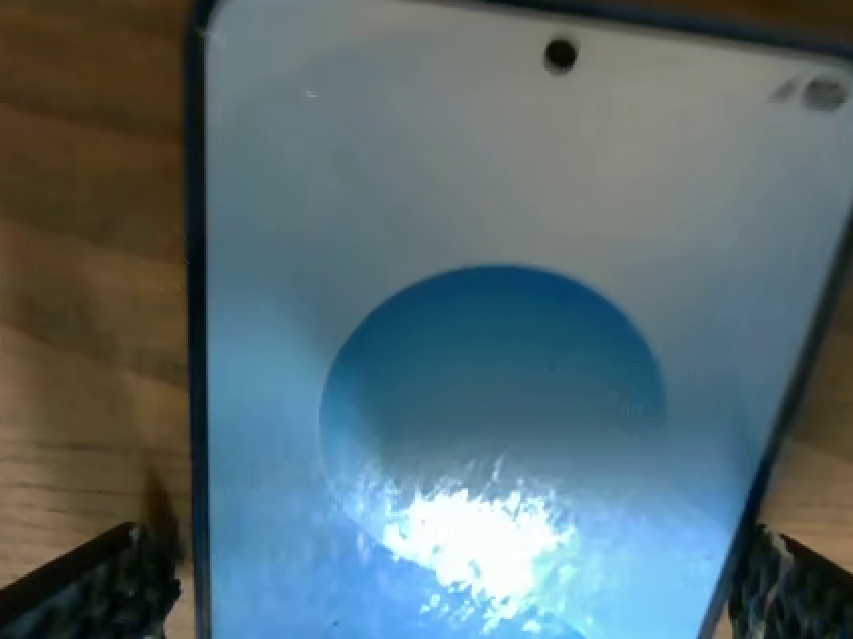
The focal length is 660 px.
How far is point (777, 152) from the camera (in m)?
0.076
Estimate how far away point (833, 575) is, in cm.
8.2
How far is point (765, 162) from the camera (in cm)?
7.6
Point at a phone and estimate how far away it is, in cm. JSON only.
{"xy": [529, 194], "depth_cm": 7.6}
